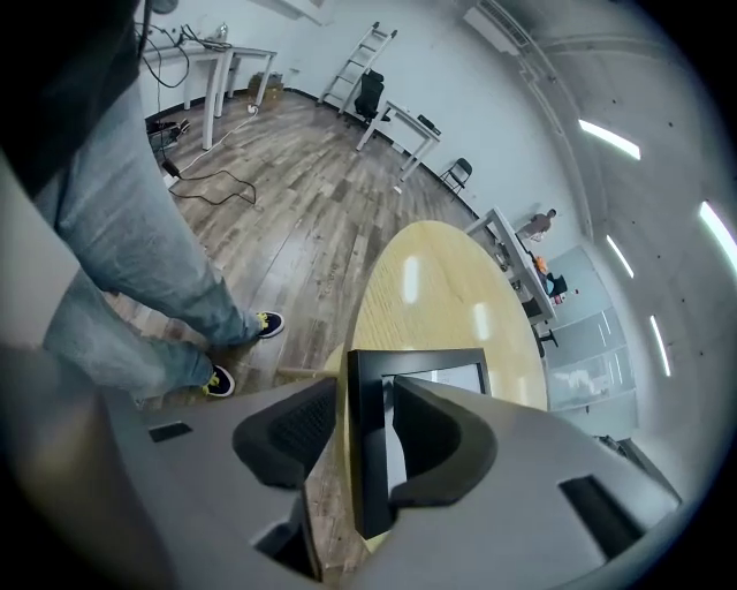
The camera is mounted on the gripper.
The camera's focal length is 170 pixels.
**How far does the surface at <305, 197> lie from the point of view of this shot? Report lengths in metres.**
1.145 m.

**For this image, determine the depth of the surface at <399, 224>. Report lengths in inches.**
64.3 in.

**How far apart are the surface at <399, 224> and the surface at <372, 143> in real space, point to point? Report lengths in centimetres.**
207.6 cm.

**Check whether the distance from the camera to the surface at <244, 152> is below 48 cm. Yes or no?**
No.

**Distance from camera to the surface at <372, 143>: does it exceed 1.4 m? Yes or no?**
Yes.

